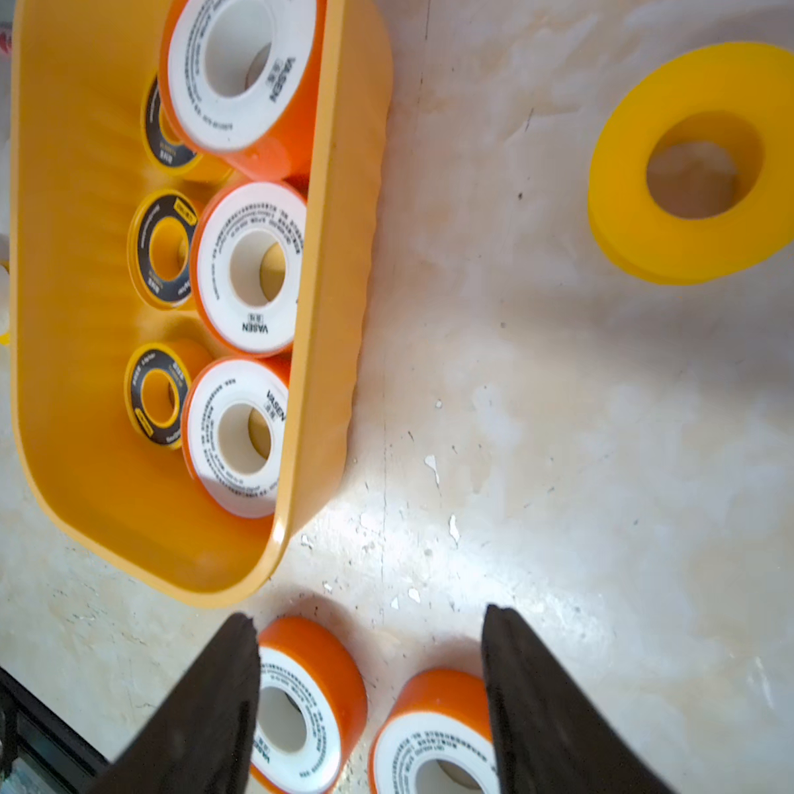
Which horizontal direction does the plain yellow spool at (745, 97) take toward the orange-rimmed sealing tape spool at (313, 699) in this image, right or left?
left
Which vertical direction in the image leads the gripper away from the orange-rimmed sealing tape spool at (313, 699)?
up
With the gripper not moving, is it right or left that the orange-rimmed white-faced spool at (237, 403) must go in the image to align with it?
right
